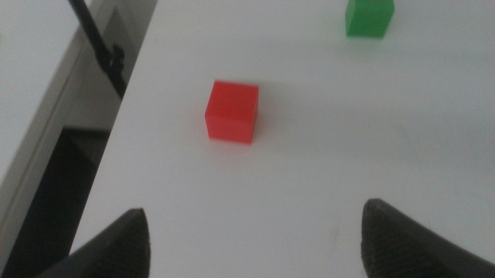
Please report the left/right offset of the green cube from the gripper. 15.2 centimetres right to line up with the green cube.
tell me up or down in the wrist image to point at the green cube Direction: up.
